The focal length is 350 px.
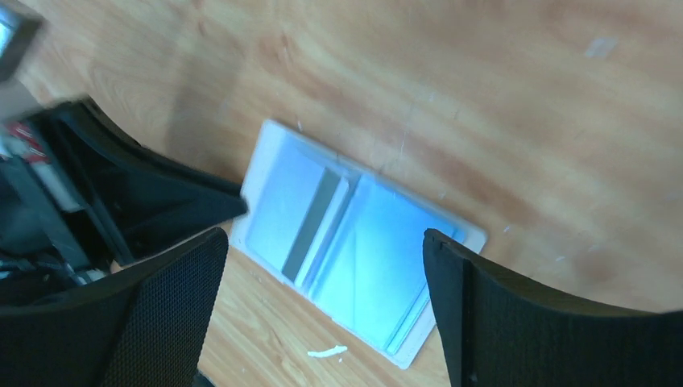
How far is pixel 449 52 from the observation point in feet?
0.646

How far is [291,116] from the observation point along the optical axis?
24.4 cm

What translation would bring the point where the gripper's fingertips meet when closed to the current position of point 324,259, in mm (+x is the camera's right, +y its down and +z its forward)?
(-4, 28, 94)

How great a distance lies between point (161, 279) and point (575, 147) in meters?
0.195

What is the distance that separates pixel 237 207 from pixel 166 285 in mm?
161

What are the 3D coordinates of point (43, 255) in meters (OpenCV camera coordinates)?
(-0.180, 0.039, 0.209)

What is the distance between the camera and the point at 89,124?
19.4cm

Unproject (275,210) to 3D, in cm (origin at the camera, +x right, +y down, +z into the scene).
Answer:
(-4.6, 1.4, 25.6)

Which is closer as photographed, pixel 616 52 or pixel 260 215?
pixel 616 52

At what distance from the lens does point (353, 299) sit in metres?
0.237

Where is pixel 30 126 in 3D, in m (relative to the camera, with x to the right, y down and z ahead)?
(-0.153, -0.032, 0.170)

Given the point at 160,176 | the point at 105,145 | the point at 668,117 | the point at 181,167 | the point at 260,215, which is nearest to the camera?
the point at 668,117

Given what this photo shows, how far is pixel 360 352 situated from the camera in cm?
24.1

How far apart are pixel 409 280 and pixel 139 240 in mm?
176

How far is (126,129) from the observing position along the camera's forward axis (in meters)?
0.318

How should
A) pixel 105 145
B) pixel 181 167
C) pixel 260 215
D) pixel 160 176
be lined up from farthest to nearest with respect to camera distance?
pixel 260 215 > pixel 181 167 > pixel 160 176 > pixel 105 145

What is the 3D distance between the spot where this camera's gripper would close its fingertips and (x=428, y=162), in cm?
9.2

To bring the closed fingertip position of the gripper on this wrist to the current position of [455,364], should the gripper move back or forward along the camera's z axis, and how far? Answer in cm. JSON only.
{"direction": "back", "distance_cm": 4.2}

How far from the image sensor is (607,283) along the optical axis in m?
0.177

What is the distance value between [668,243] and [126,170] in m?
0.293

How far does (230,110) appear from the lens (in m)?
0.266

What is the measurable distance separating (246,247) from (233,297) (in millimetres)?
47

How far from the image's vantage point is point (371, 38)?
215 millimetres

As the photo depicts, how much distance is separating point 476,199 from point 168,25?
10.83 inches

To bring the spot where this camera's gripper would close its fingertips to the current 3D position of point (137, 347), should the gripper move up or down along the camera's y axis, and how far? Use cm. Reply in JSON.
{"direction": "down", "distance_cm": 1.8}

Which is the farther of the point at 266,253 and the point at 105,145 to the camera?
the point at 266,253
